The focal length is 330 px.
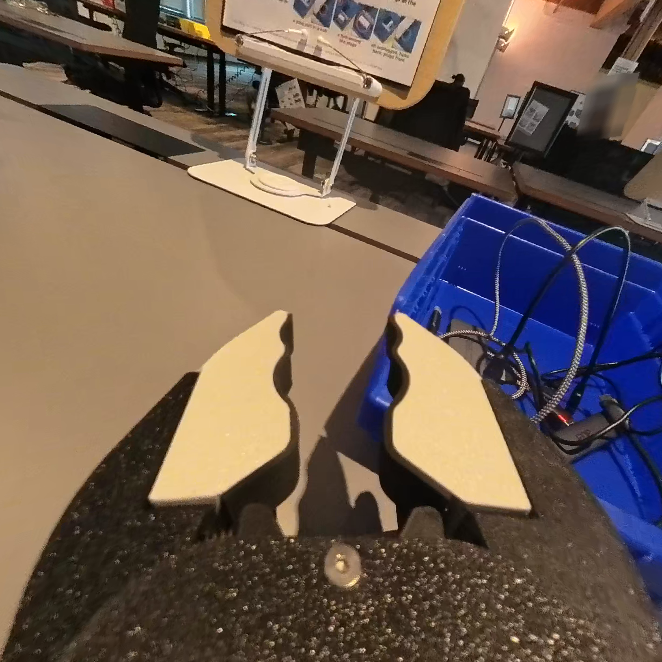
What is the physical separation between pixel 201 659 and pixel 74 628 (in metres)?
0.020

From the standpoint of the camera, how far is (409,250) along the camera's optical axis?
0.457 meters

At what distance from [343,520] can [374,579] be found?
0.446 ft

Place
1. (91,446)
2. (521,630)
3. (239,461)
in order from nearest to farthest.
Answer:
(521,630), (239,461), (91,446)

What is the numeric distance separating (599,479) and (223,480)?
27.0cm

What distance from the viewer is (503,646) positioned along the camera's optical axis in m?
0.040

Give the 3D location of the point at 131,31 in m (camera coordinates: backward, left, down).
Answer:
(-2.531, 1.481, -2.226)

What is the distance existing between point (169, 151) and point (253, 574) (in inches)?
24.92

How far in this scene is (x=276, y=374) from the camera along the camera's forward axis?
0.311 ft

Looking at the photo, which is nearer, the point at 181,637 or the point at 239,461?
the point at 181,637

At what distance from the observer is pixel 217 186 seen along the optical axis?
0.466m

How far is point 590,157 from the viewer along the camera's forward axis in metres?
1.829

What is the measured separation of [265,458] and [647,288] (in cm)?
42.2

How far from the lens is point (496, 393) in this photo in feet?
0.278

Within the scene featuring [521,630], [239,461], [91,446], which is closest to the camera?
[521,630]

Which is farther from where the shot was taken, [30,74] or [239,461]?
[30,74]

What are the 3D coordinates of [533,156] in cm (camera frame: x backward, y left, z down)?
(-190.1, -119.8, -102.0)

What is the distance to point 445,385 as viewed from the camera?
8.6 centimetres

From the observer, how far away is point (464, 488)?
62mm

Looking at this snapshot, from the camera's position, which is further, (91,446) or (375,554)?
(91,446)

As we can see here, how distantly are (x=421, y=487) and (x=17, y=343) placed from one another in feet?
0.829

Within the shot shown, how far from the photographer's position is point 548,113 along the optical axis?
70.49 inches

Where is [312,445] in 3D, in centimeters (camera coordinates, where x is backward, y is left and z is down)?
(-19.6, 1.0, 7.0)
